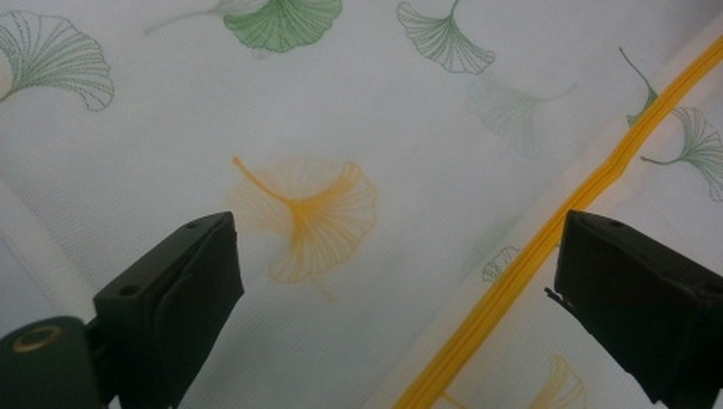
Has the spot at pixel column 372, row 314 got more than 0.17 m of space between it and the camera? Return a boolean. false
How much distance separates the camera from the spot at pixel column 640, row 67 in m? 0.204
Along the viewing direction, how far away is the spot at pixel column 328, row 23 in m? 0.172
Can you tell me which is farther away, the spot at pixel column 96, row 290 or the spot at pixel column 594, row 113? spot at pixel column 594, row 113
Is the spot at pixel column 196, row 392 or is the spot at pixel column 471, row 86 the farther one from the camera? spot at pixel column 471, row 86
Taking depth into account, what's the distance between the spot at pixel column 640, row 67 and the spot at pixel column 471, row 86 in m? 0.107
